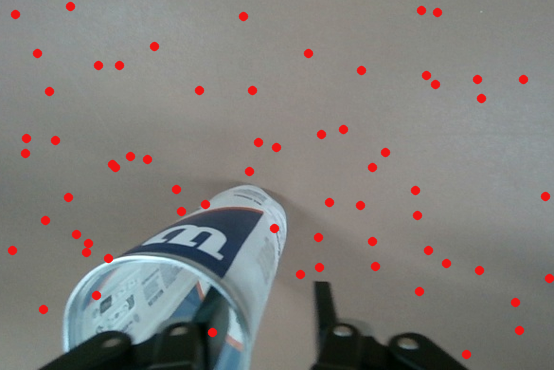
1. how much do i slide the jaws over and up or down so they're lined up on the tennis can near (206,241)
29 millimeters left and 33 millimeters up
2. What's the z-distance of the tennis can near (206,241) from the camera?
~166 millimeters
